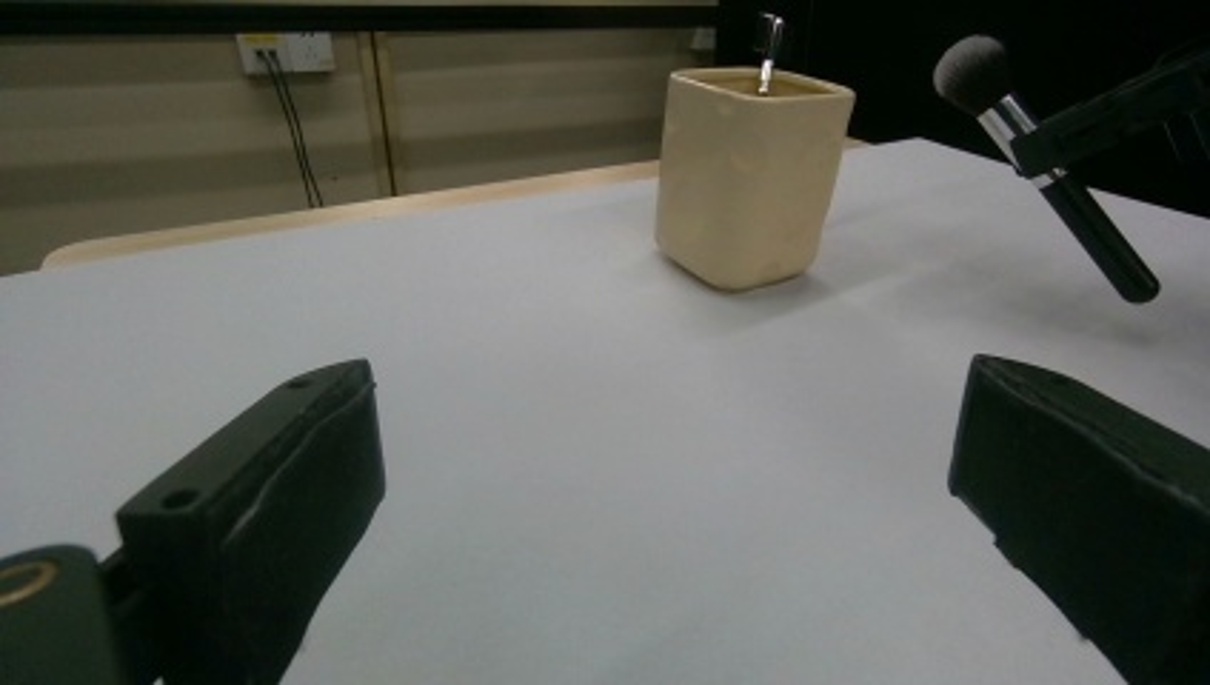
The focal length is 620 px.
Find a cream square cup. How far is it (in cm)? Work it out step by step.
Pixel: (749, 152)
Endpoints: (739, 288), (760, 98)
Size in the image = √((760 - 739)² + (288 - 98)²) = 191 px
Real size ≈ 10.1 cm
Distance from the camera = focal length × real size / size in the image = 620 × 10.1 / 191 = 32.8 cm
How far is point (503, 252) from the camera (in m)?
0.39
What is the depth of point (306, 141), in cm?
134.9
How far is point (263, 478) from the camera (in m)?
0.06
